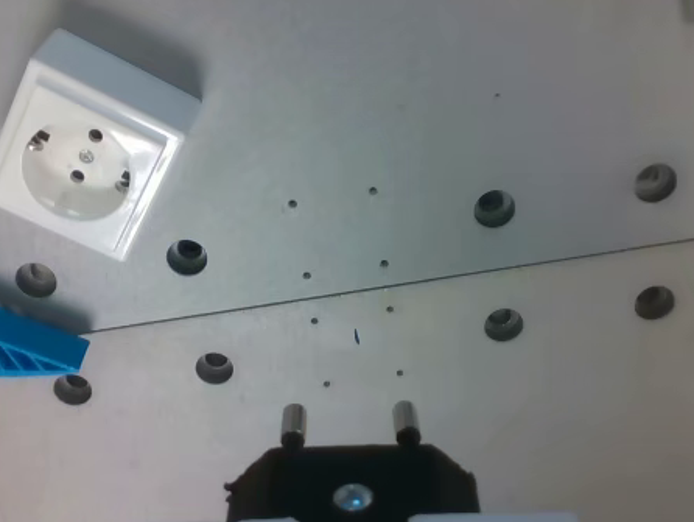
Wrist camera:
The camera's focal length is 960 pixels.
Q1. The square white plastic socket is where the grey metal plate at (424,53) has to end up. Which way does it move, left or right?
A1. left

Q2. The gripper's maximum opening is 40 millimetres. Is the square white plastic socket narrow enough to go between the fingers?
A2. no

